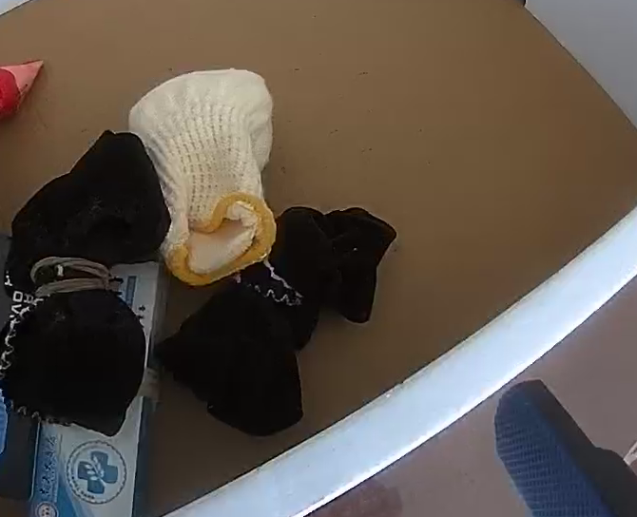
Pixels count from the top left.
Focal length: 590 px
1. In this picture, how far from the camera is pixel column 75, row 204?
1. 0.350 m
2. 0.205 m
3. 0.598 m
2
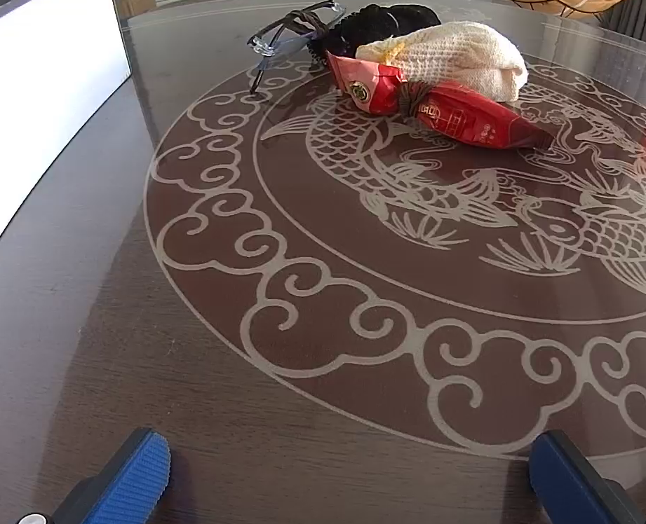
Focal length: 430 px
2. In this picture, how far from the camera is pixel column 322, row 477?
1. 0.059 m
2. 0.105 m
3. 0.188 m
2
